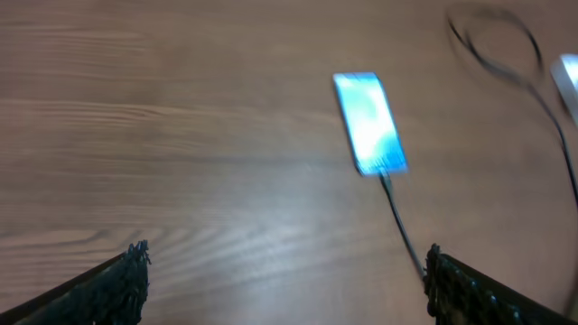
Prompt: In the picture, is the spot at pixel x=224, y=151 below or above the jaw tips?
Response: above

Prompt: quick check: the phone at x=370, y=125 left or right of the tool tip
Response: right

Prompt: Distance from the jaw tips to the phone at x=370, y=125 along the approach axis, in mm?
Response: 337 mm

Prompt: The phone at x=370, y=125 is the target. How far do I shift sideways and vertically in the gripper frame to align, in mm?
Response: right 118 mm, down 67 mm

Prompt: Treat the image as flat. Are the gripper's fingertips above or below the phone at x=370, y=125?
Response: below

